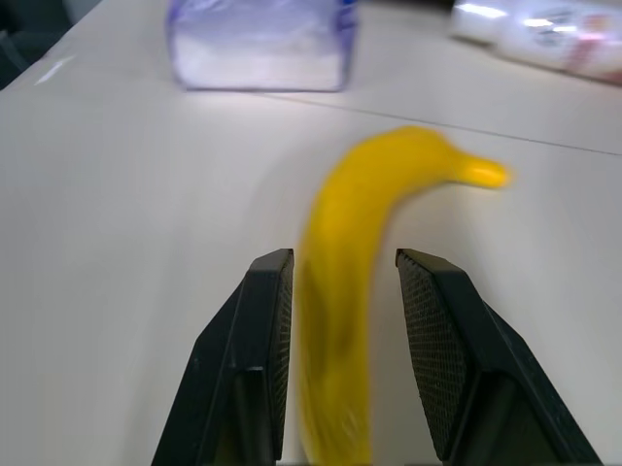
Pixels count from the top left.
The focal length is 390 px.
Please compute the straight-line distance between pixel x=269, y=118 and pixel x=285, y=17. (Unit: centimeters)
Around 5.4cm, point to point.
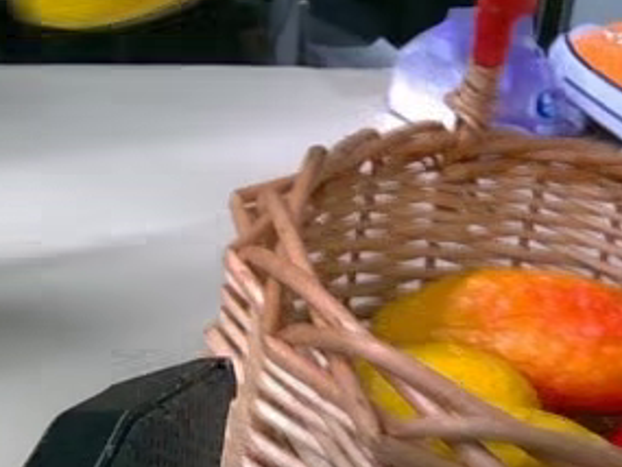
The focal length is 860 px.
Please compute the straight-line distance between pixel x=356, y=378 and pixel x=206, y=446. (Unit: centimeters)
Around 7.6cm, point to point.
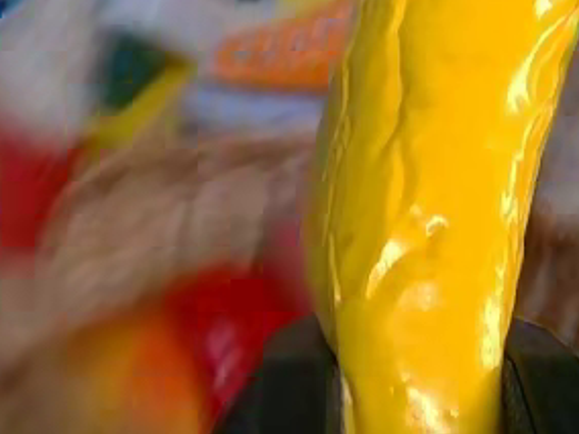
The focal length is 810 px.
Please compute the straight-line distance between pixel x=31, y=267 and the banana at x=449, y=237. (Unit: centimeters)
Around 12.7cm, point to point.
